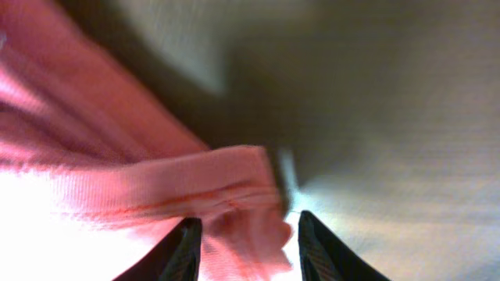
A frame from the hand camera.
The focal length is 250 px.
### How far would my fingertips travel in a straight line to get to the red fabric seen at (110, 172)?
About 5.7 centimetres.

